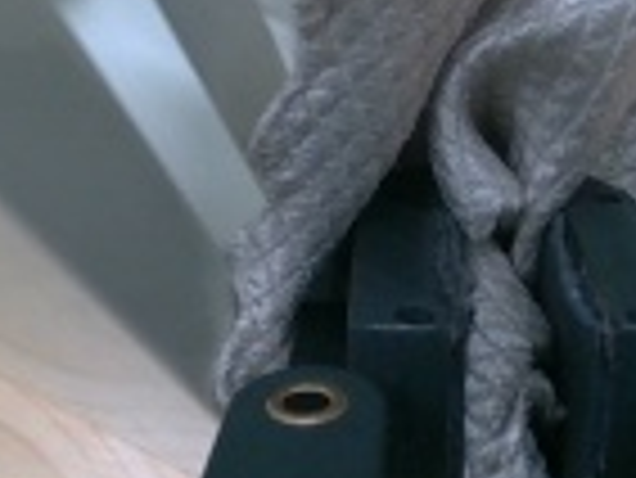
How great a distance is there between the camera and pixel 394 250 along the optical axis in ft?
0.295

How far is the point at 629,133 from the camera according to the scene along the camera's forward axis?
0.107 m

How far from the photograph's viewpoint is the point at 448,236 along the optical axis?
0.093m

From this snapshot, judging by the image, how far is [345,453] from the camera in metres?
0.067

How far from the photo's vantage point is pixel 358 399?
0.072 meters

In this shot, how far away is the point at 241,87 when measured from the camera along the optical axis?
0.378 ft

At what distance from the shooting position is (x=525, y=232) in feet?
0.318

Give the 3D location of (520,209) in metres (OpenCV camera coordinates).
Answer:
(0.020, -0.003, 0.097)

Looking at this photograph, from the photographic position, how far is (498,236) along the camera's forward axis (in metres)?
0.099

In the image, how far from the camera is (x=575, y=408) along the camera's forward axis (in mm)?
83
